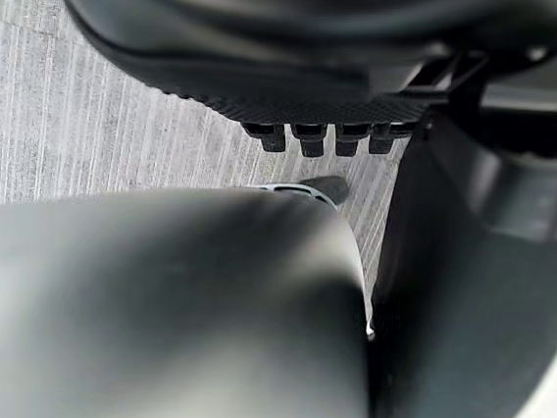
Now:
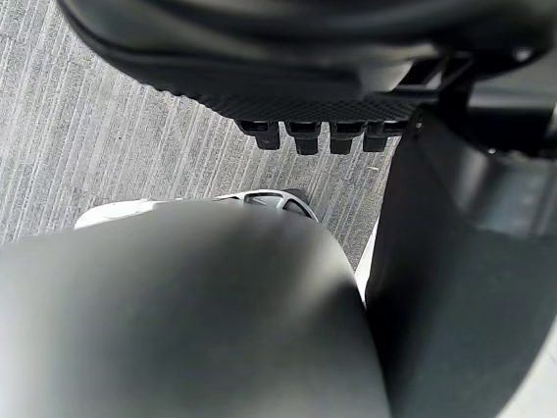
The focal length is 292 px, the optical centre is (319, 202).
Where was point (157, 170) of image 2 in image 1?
[203, 159]
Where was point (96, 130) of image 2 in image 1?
[143, 123]
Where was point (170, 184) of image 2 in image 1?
[215, 173]
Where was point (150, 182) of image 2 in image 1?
[197, 171]
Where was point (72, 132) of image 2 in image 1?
[121, 127]
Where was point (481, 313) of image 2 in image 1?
moved
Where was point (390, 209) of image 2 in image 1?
on the gripper
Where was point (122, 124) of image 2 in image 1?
[166, 116]
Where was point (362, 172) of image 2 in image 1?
hidden
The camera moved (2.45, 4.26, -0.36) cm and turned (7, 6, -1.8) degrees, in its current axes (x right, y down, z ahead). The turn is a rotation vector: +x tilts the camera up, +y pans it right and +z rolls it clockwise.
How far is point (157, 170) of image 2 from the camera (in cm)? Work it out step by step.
Match in image 1: (203, 159)
Lens distortion: small
With the camera's turn undone = (203, 159) rotated by (-7, -6, 1.8) degrees = (168, 190)
Disparity in y = 190 - 170 = 20 px
Pixels from centre = 190 - 202 = -12 px
Depth = (focal length * move down - pixels from centre * move ahead) / disparity = (292 * 4.26 - (-12) * (-0.36)) / 20 = (1243.92 - 4.32) / 20 = 1239.6 / 20 = 62.0 cm
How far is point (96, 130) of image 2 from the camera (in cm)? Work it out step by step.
Match in image 1: (143, 123)
Lens distortion: small
With the camera's turn undone = (143, 123) rotated by (-7, -6, 1.8) degrees = (106, 150)
Disparity in y = 150 - 130 = 20 px
Pixels from centre = 150 - 202 = -52 px
Depth = (focal length * move down - pixels from centre * move ahead) / disparity = (292 * 4.26 - (-52) * (-0.36)) / 20 = (1243.92 - 18.72) / 20 = 1225.2 / 20 = 61.3 cm
